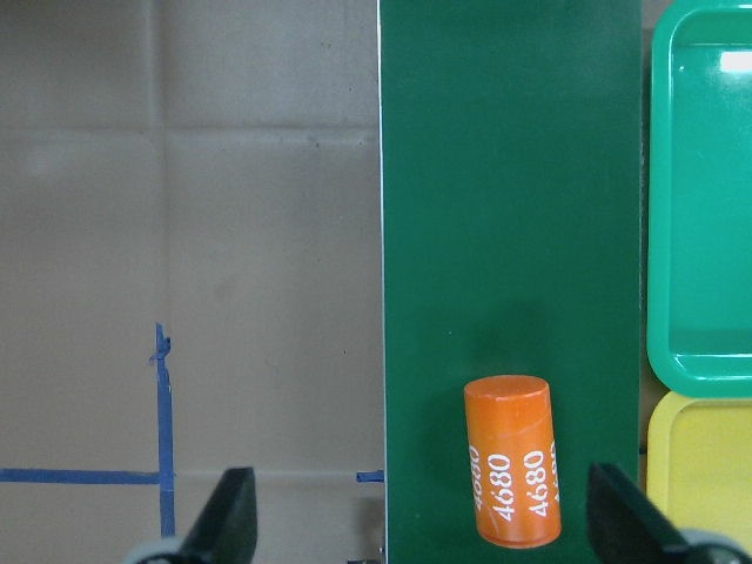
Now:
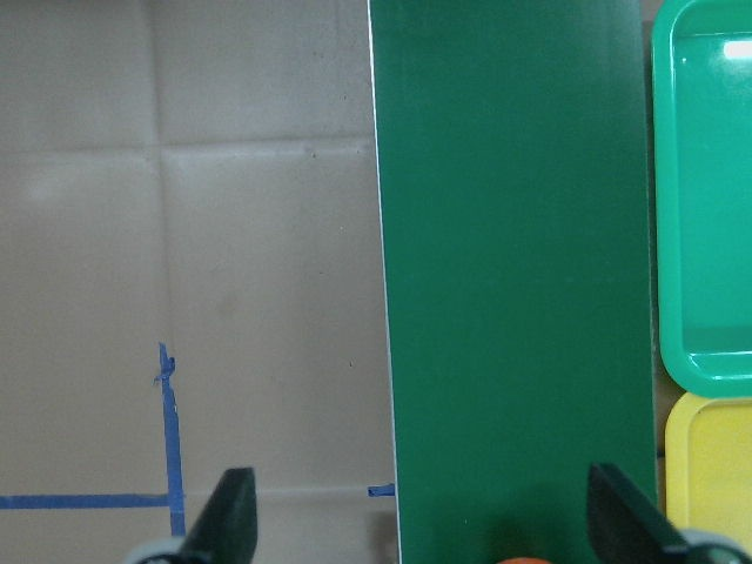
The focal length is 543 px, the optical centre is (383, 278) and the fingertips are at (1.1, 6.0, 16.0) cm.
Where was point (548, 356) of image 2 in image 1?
[539, 354]
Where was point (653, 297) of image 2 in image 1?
[642, 299]
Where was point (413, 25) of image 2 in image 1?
[421, 20]
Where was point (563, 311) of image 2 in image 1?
[555, 310]
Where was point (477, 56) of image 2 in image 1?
[483, 54]
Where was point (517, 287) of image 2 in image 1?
[512, 285]
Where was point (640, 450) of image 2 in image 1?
[625, 448]
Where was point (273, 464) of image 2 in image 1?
[264, 447]
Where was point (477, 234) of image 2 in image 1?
[475, 230]
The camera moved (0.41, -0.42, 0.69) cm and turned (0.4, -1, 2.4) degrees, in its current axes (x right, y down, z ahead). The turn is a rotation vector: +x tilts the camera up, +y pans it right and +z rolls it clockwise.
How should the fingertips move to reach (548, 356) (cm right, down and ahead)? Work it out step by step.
Match in image 1: (539, 354)
Lens distortion: small
Corrected for the turn = (539, 354) rotated by (-0.4, 1, -2.4) degrees = (553, 351)
Shift in x = 553 - 548 = 5 px, too small to triangulate
Depth ≈ 30.7 cm
Right of the camera = (x - centre x) × depth / focal length = (548 - 383) × 30.7 / 543 = 9.3 cm
Down from the camera = (y - centre y) × depth / focal length = (356 - 278) × 30.7 / 543 = 4.4 cm
From the fingertips = (right, down, depth) - fingertips = (9.3, 4.4, 30.7) - (1.1, 6.0, 16.0) = (8.2, -1.6, 14.7) cm
Is that point where the fingertips would close? no
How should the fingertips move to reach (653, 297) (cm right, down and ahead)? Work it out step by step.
Match in image 1: (642, 299)
Lens distortion: small
Corrected for the turn = (642, 299) rotated by (-0.4, 1, -2.4) degrees = (655, 292)
Shift in y = 292 - 297 = -5 px, too small to triangulate
Depth ≈ 36.1 cm
Right of the camera = (x - centre x) × depth / focal length = (653 - 383) × 36.1 / 543 = 18.0 cm
Down from the camera = (y - centre y) × depth / focal length = (297 - 278) × 36.1 / 543 = 1.3 cm
From the fingertips = (right, down, depth) - fingertips = (18.0, 1.3, 36.1) - (1.1, 6.0, 16.0) = (16.9, -4.7, 20.1) cm
Is that point where the fingertips would close? no
